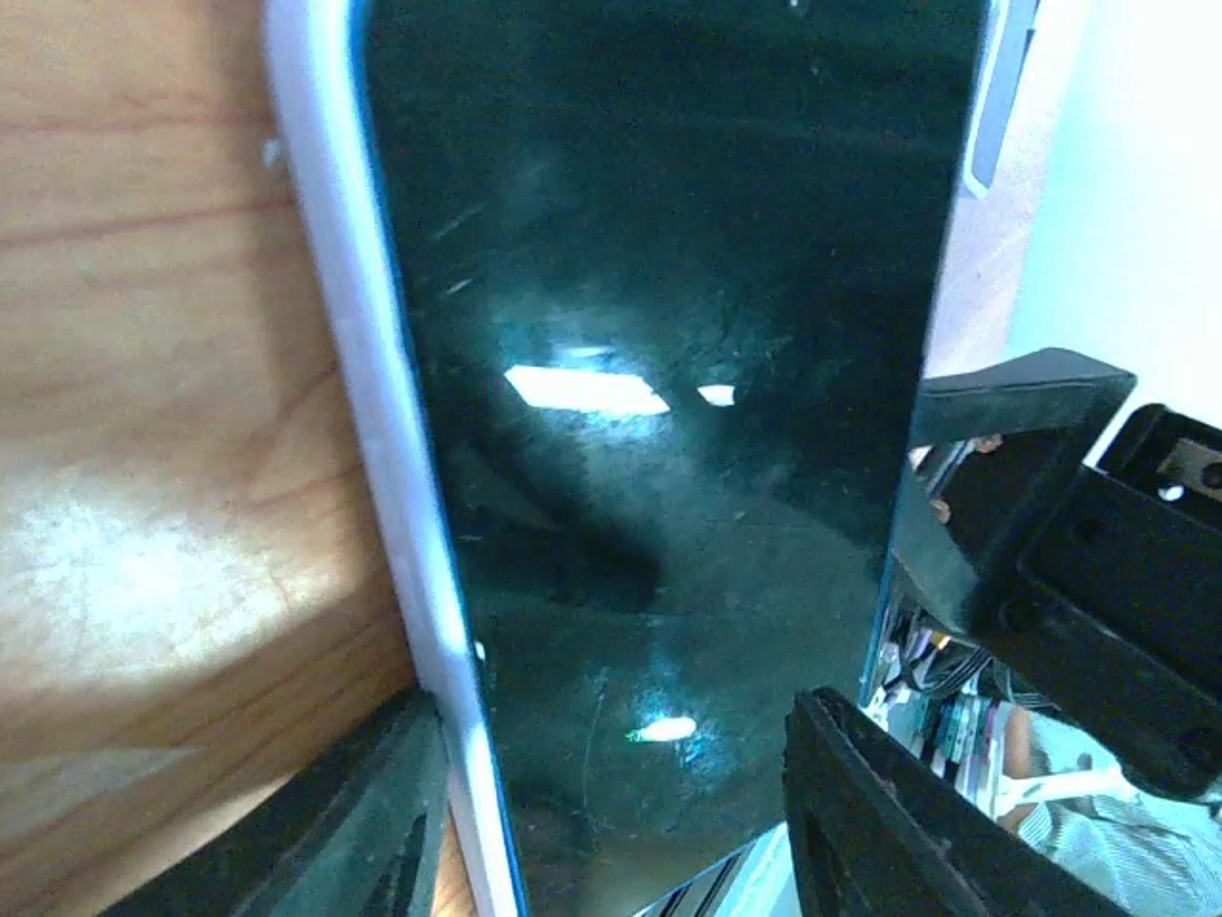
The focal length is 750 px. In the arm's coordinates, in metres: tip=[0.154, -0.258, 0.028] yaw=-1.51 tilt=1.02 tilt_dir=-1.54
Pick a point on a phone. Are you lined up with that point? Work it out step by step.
Phone: pixel (625, 237)
Where the gripper would land if it went straight down: (562, 709)
Error right in the picture ~ 0.008 m
Error up in the picture ~ 0.061 m
Picture right, in the arm's axes = (cos(yaw), sin(yaw)) = (cos(-1.51), sin(-1.51)) = (0.061, -0.998)
Picture up, in the arm's axes = (-sin(yaw), cos(yaw)) = (0.998, 0.061)
Move = error right * picture right + error up * picture up = 0.008 * (0.061, -0.998) + 0.061 * (0.998, 0.061) = (0.061, -0.004) m
New position = tip + move = (0.154, -0.258) + (0.061, -0.004) = (0.215, -0.262) m
Length of the move = sqrt(0.061**2 + (-0.004)**2) = 0.061 m
Lined up (within 0.02 m)? 0.061 >= 0.02, so no
